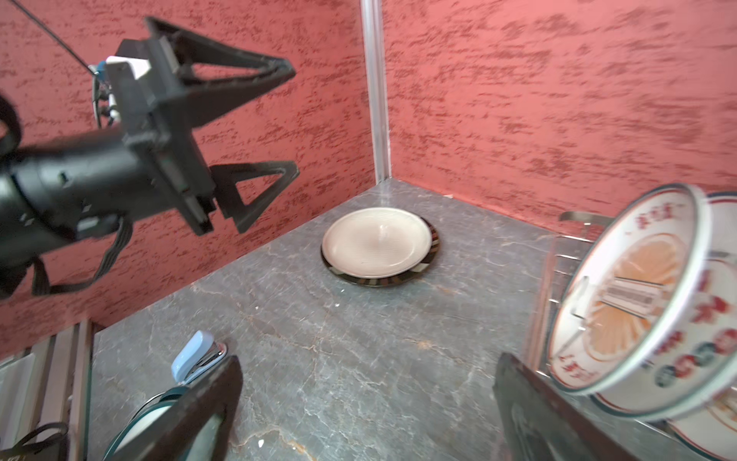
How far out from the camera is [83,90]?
369 millimetres

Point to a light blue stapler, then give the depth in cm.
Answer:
(194, 356), 33.3 cm

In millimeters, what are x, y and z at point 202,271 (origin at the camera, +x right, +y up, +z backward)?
(-350, -97, -560)

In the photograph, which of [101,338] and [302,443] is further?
[101,338]

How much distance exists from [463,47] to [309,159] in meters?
0.399

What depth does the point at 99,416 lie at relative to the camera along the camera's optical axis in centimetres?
31.8

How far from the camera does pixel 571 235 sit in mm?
499

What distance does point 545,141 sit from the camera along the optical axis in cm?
47.1

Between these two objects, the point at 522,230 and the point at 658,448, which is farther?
the point at 522,230

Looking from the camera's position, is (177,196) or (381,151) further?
(381,151)

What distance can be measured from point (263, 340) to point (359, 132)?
548 mm

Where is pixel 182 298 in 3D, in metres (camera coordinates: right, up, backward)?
(-0.326, -0.126, -0.466)

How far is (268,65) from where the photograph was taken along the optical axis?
0.167 m

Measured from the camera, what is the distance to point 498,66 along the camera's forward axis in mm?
477

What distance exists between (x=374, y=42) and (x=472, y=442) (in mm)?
738

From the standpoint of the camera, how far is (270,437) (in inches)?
10.96

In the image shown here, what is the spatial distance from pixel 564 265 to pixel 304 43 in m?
0.637

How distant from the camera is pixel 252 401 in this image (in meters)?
0.311
